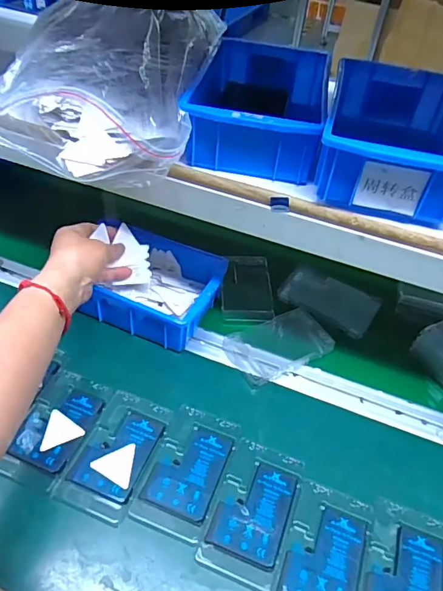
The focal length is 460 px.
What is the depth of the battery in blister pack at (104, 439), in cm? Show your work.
Opposite edges: (138, 397), (84, 512)
Real span ≈ 13.3 cm
Span in pixels = √((138 - 84)² + (512 - 397)²) = 127 px
Distance = focal length × real span / span in pixels = 460 × 13.3 / 127 = 48.2 cm
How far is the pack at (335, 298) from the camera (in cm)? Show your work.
Opposite edges: (285, 279), (371, 321)
Real span ≈ 13.6 cm
Span in pixels = √((371 - 285)² + (321 - 279)²) = 96 px
Distance = focal length × real span / span in pixels = 460 × 13.6 / 96 = 65.2 cm
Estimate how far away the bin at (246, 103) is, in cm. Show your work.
Opposite edges: (181, 105), (327, 105)
Real span ≈ 15.4 cm
Span in pixels = 327 - 181 = 146 px
Distance = focal length × real span / span in pixels = 460 × 15.4 / 146 = 48.5 cm
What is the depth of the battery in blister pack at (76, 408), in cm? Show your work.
Opposite edges: (85, 379), (34, 466)
Real span ≈ 10.9 cm
Span in pixels = √((85 - 34)² + (466 - 379)²) = 101 px
Distance = focal length × real span / span in pixels = 460 × 10.9 / 101 = 49.6 cm
